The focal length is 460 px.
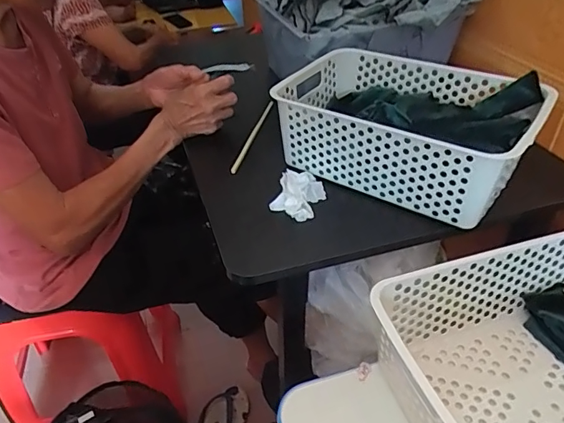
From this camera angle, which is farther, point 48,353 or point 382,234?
point 48,353

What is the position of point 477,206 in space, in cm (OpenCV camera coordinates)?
(22.6, -0.6, 55.6)

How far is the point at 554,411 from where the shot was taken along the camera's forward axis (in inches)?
19.78

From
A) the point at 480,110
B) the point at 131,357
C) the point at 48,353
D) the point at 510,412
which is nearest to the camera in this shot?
the point at 510,412

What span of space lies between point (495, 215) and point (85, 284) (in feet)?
2.142

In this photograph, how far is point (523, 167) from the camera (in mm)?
646

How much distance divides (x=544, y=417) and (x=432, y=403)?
178mm

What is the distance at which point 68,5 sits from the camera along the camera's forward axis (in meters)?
1.661

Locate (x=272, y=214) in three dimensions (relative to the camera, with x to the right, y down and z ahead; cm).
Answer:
(-1.3, 0.4, 61.1)

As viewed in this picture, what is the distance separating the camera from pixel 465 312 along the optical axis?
0.569 meters

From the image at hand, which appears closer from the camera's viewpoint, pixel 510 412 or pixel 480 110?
pixel 510 412

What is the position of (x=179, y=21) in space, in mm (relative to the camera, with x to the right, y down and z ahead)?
(-602, -1113, 2660)

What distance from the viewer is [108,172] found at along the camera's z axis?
0.694 metres

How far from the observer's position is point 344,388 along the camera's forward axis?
519 mm

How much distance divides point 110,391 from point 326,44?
2.487 ft

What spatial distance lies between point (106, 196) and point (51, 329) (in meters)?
0.386

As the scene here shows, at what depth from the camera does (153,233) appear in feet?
2.835

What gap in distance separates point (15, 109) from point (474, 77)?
2.284 ft

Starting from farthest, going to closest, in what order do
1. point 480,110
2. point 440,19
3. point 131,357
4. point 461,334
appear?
point 131,357 → point 440,19 → point 480,110 → point 461,334

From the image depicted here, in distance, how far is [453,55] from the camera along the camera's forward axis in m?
0.902

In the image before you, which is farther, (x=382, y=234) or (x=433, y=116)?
(x=433, y=116)

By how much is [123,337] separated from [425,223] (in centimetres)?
67.3

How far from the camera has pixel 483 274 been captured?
0.545 m
